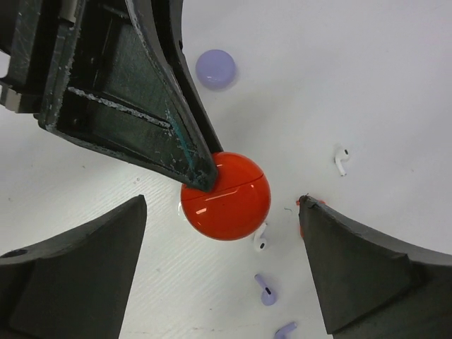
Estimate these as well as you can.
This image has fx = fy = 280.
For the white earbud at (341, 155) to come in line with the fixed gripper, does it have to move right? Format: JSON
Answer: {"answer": false}
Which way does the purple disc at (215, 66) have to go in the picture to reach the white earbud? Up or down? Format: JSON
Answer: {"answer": "down"}
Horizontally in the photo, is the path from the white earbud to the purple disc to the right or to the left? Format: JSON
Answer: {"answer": "left"}
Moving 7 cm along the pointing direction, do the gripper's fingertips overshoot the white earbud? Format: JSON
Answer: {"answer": false}
